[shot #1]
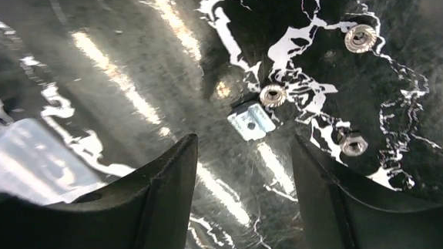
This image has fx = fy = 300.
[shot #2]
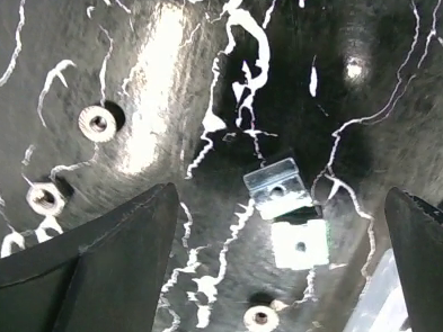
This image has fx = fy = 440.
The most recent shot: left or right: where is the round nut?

left

